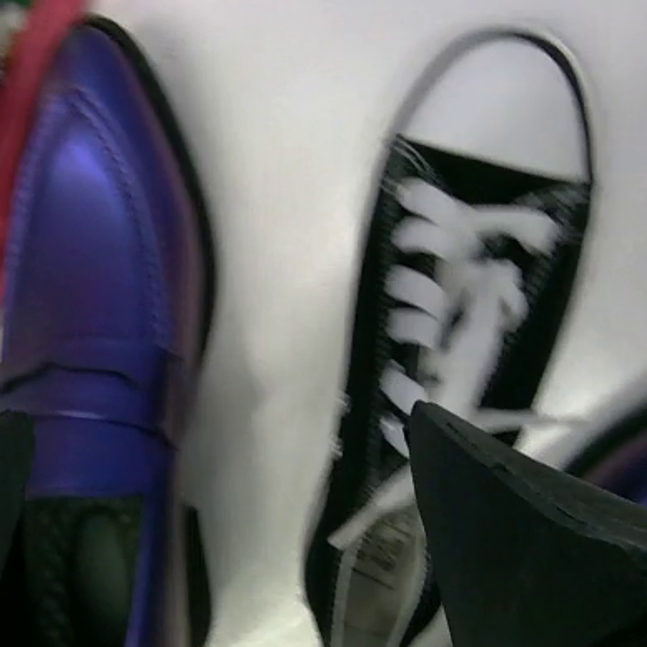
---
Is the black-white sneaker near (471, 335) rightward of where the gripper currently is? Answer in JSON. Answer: {"value": true}
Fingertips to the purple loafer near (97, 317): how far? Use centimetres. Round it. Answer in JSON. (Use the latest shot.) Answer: {"value_cm": 11}
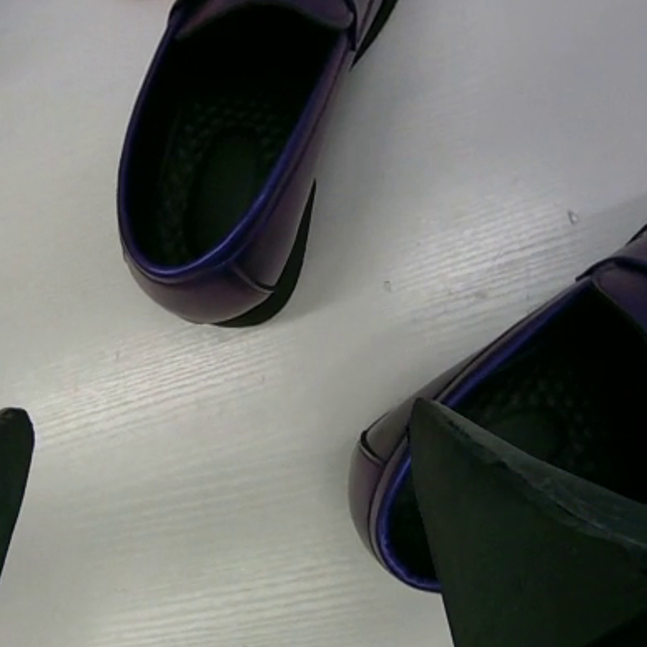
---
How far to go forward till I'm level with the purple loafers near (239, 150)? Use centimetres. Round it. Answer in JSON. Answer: {"value_cm": 19}
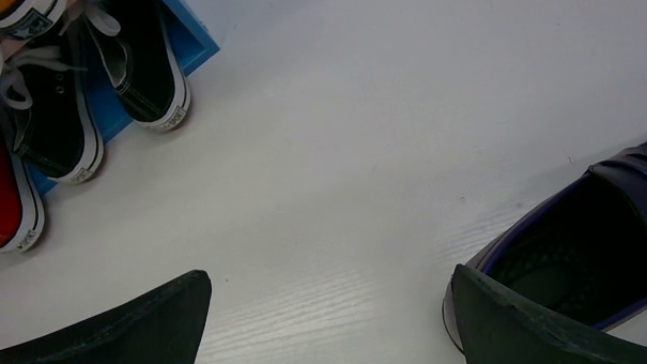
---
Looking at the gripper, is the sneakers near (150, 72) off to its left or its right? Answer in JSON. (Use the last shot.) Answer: {"value": "left"}
